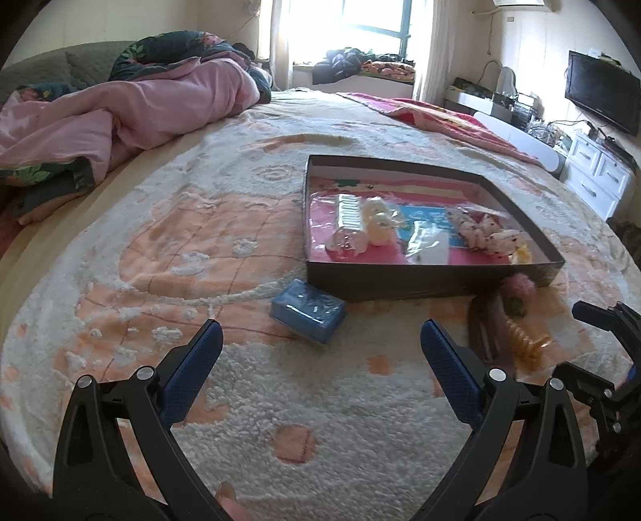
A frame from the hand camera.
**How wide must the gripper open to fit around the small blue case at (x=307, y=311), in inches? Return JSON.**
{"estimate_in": 1.7}

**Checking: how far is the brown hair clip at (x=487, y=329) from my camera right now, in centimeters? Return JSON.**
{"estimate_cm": 14.4}

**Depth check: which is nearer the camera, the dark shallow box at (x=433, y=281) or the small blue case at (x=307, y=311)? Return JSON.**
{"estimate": "small blue case"}

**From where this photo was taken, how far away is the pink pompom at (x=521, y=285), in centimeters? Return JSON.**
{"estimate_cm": 15.9}

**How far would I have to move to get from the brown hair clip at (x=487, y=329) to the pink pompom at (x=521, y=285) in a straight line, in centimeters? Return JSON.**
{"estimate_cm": 6.0}

